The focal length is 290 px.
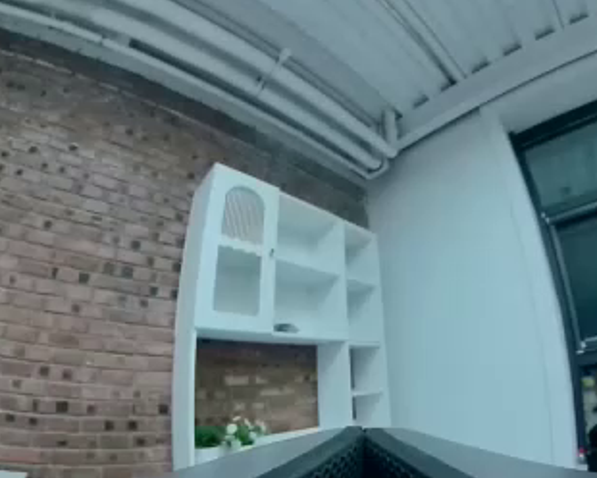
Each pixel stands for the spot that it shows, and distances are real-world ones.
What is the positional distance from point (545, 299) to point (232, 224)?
1.472 metres

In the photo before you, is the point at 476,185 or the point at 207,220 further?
the point at 476,185

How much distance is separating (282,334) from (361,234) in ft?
2.627

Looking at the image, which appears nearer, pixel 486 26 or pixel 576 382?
pixel 576 382

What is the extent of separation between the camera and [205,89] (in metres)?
1.546

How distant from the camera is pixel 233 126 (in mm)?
1764

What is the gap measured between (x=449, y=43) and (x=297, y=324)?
75.93 inches

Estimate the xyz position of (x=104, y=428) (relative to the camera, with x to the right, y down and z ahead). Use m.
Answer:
(-0.737, 0.647, 0.859)

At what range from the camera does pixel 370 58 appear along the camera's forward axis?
5.692 ft

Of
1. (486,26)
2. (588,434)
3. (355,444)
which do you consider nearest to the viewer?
(355,444)

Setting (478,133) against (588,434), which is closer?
(588,434)

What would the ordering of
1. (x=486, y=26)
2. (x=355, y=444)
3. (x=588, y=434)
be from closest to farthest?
(x=355, y=444) → (x=588, y=434) → (x=486, y=26)

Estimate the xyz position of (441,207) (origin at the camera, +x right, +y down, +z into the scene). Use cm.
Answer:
(89.9, -22.4, 171.4)

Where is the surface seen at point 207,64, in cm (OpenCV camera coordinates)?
(-47.7, -87.9, 140.6)

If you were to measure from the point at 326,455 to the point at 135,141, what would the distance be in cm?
159.2

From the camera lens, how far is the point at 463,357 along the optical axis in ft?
4.259

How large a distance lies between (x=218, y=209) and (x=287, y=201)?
37.4 centimetres

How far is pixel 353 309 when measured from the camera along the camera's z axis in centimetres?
162.7

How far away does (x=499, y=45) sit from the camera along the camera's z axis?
4.815ft

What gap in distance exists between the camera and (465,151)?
5.569 ft

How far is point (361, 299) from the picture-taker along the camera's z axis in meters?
1.614

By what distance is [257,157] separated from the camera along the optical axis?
5.849 ft

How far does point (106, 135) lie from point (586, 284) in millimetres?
2549
